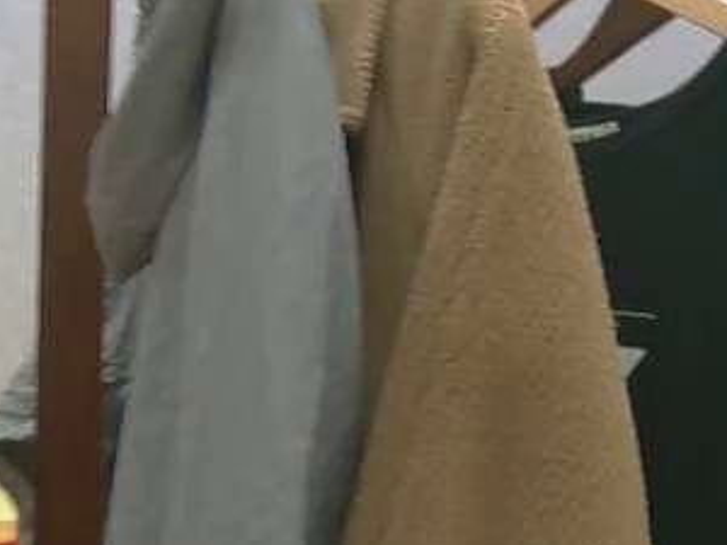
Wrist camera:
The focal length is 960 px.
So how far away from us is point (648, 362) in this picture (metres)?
0.461 m.
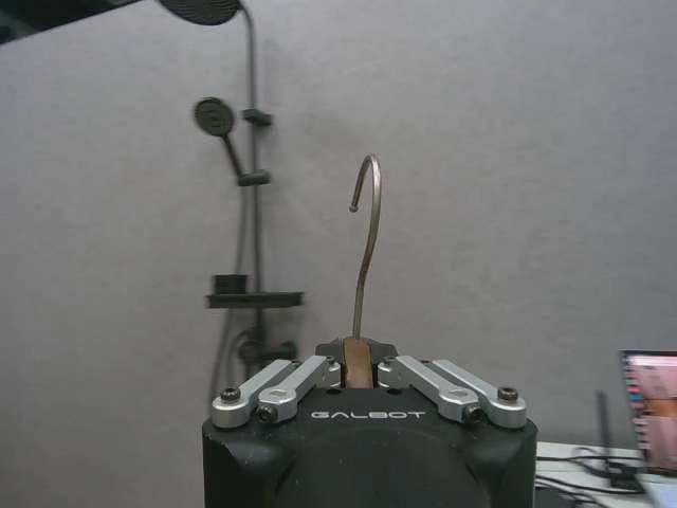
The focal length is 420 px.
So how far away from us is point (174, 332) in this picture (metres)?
1.422 m.
